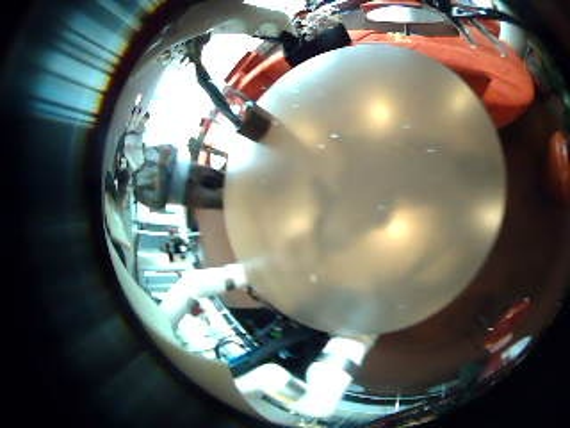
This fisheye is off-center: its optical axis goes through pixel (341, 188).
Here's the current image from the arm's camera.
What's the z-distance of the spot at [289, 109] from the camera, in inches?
14.4
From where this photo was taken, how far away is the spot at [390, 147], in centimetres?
24.0
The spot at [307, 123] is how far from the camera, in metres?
0.327
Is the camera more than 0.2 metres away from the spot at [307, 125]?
Yes.
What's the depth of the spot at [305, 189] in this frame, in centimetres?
29.9
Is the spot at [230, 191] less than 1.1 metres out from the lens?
Yes.
